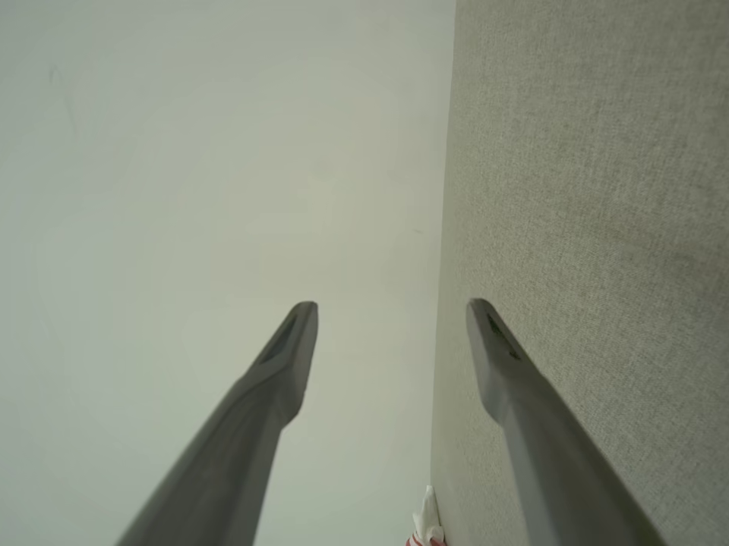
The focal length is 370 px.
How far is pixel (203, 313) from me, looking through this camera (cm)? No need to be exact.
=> about 71 centimetres
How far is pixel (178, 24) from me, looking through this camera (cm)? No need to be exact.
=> about 55 centimetres
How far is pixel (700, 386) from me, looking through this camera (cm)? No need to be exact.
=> about 11 centimetres
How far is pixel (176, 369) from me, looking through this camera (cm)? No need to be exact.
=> about 76 centimetres
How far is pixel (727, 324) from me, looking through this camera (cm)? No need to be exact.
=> about 10 centimetres
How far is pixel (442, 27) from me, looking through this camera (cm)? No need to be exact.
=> about 54 centimetres
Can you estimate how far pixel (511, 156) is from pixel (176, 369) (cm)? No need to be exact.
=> about 76 centimetres
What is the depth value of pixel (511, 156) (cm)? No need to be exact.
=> about 23 centimetres
